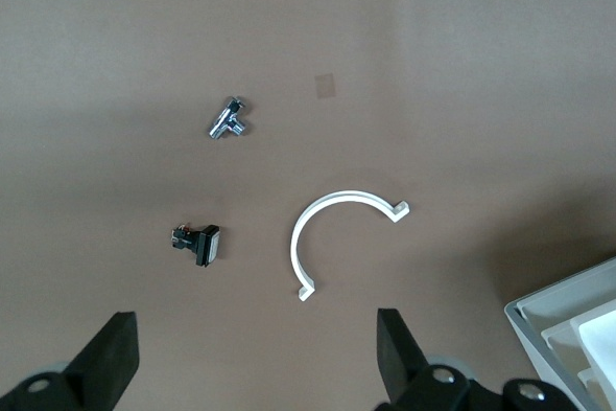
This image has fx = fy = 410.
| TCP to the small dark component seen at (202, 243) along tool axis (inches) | 15 |
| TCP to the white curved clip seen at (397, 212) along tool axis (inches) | 15 |
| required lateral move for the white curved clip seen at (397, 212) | right |
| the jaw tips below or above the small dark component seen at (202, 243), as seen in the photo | below |
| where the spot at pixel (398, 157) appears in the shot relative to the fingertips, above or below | above |
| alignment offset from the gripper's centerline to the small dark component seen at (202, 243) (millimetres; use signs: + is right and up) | [-105, -80] |
